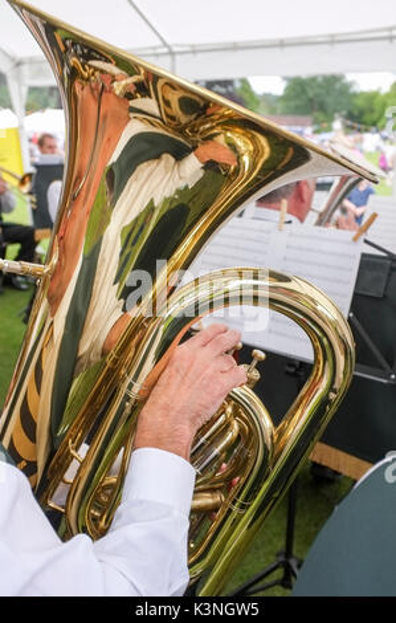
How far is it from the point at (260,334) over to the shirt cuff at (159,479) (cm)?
approximately 52.1 centimeters
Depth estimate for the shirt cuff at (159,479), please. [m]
approximately 0.973 meters
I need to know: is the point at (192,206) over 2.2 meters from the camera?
no
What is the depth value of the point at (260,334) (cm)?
approximately 143.9 centimeters
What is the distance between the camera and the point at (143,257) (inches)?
approximately 41.3 inches
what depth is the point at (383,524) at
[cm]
approximately 100.8 centimeters
